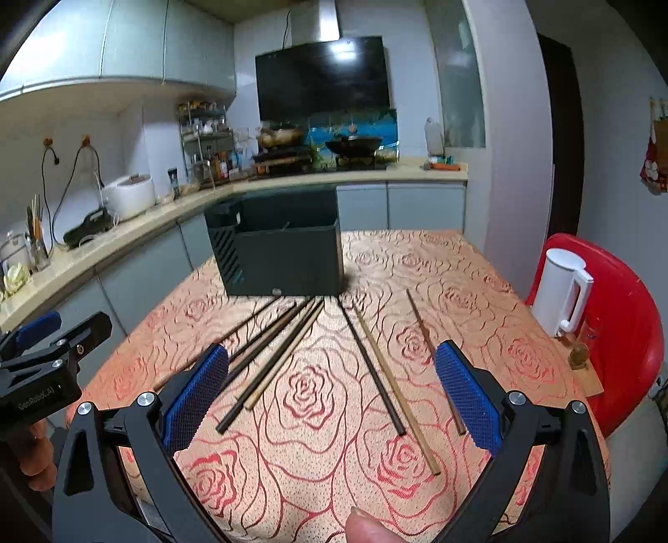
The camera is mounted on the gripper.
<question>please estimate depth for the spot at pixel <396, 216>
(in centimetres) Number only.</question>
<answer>119.0</answer>
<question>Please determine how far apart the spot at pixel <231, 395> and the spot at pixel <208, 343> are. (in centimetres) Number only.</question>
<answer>11.1</answer>
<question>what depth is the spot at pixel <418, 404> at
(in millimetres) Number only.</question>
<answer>219</answer>
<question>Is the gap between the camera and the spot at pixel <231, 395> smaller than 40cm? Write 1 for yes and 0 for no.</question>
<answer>1</answer>
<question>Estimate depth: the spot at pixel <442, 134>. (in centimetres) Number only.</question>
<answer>135.3</answer>
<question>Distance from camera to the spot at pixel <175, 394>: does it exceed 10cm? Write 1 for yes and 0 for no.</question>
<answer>0</answer>
